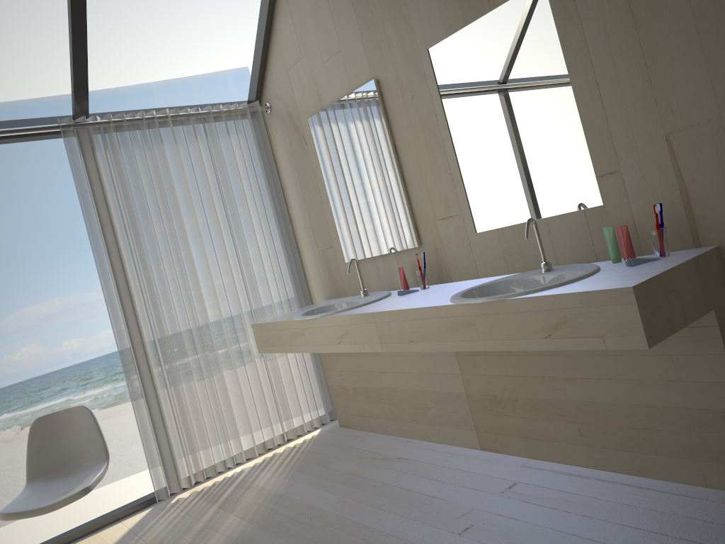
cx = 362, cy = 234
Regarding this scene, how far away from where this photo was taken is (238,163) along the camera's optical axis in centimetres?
387

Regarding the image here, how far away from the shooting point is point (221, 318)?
11.8ft

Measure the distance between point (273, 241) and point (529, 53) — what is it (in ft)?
6.61

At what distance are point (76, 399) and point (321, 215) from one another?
10647 millimetres

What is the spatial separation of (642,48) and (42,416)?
2.94 meters

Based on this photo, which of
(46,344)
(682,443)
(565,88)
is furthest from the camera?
(46,344)

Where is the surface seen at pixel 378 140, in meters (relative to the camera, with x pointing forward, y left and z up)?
(3.21, -0.08, 0.48)

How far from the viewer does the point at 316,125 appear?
361 cm

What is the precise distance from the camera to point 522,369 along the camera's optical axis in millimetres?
2605

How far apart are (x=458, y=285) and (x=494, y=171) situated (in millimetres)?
533

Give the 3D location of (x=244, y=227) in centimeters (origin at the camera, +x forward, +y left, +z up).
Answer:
(383, 72, 4)

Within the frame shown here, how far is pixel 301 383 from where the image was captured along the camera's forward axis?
384cm

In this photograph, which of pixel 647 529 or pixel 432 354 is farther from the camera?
pixel 432 354

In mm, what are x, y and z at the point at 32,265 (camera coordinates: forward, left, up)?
(12289, 6462, -619)

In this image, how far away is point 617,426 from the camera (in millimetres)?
2297

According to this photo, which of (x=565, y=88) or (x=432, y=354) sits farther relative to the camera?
(x=432, y=354)

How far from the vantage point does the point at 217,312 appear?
3.61 m

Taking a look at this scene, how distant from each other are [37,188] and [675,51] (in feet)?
42.3

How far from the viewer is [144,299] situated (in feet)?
11.1

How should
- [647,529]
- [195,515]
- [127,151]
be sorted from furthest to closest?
[127,151], [195,515], [647,529]

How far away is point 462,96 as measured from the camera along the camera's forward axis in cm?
274

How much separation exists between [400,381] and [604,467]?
45.8 inches

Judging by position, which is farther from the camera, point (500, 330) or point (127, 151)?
point (127, 151)
